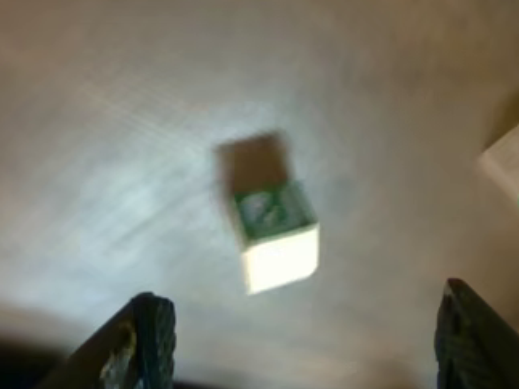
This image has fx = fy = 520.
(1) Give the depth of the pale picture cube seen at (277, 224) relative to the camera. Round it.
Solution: 21 cm.
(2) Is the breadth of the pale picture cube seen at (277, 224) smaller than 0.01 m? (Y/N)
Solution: N.
